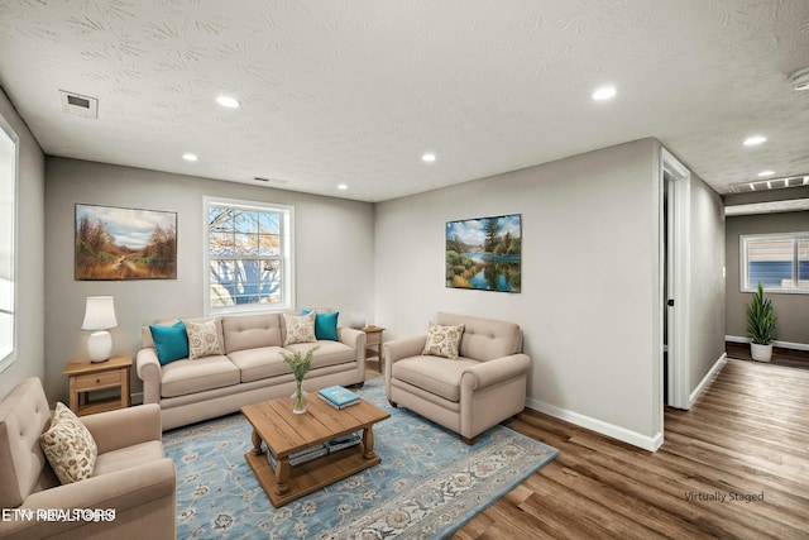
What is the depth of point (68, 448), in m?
1.697
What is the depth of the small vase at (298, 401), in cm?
268.9
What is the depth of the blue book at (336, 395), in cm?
286.8
